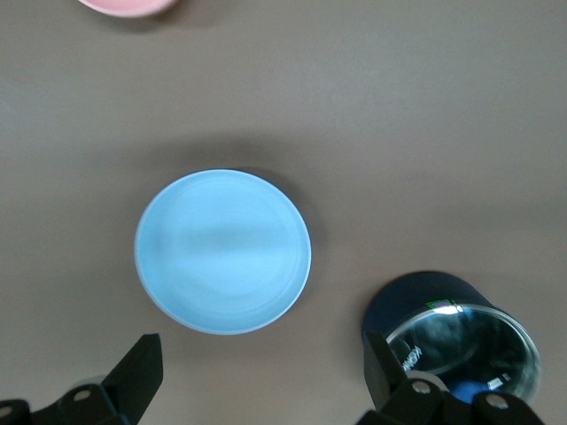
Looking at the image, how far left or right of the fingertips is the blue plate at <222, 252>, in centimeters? Left by 6.1 centimeters
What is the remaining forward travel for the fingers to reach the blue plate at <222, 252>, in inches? 9.6 inches
